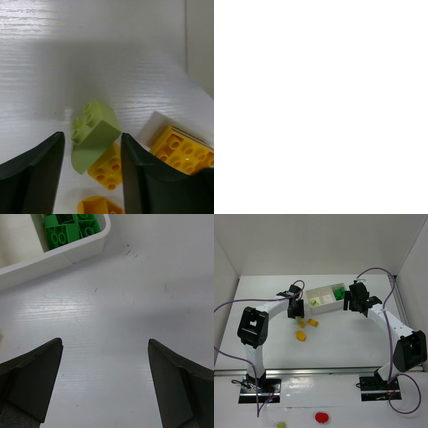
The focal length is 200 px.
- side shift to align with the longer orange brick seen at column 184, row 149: Right: 8.0 centimeters
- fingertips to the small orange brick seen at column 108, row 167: 3.6 centimeters
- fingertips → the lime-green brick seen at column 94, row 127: 1.9 centimeters
